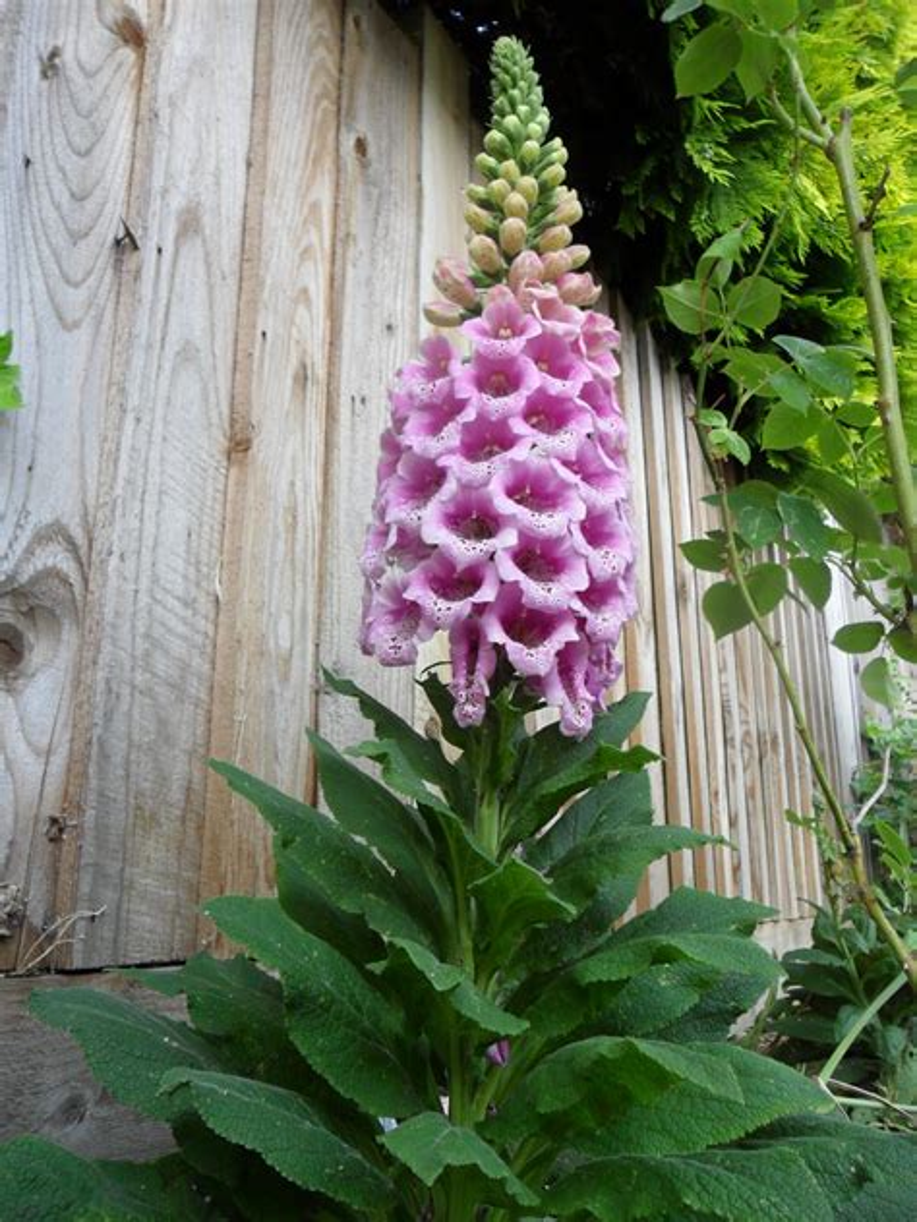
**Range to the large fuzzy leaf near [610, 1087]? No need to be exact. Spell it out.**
eighty-six centimetres

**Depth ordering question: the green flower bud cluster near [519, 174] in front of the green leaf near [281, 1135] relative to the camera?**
no

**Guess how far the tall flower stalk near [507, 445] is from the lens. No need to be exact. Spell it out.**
one hundred centimetres

